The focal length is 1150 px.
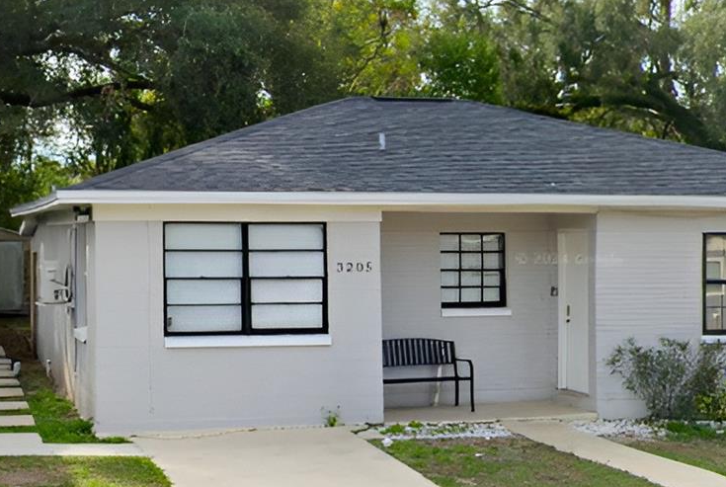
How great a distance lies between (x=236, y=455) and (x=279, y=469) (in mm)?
882

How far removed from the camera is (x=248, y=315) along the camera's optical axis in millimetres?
13595

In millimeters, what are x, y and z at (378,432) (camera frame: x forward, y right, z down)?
(13302, 183, 2181)

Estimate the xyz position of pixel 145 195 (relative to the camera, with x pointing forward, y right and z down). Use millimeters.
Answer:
(12708, -2376, -529)

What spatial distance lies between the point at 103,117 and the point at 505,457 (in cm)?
1709

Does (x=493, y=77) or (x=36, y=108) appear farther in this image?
(x=493, y=77)

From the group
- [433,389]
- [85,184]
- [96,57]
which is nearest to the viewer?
[85,184]

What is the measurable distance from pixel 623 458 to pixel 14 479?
596 cm

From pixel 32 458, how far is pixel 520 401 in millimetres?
6894

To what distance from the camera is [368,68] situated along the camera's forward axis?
34363 millimetres

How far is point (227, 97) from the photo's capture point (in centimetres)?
2363

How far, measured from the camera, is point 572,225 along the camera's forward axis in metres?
15.2

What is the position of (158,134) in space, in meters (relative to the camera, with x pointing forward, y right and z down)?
(28.05, -4.93, -2.62)

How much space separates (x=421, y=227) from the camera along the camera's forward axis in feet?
50.5

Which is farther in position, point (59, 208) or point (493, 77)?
point (493, 77)

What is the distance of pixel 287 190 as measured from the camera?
13207 mm

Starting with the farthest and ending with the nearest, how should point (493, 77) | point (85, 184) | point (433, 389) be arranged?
1. point (493, 77)
2. point (433, 389)
3. point (85, 184)

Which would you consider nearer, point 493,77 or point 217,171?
point 217,171

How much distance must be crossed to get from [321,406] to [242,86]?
37.2ft

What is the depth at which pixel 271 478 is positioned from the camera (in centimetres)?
1068

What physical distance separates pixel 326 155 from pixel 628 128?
82.8 ft

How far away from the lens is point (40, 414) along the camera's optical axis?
14651mm

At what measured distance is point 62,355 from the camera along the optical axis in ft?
54.9
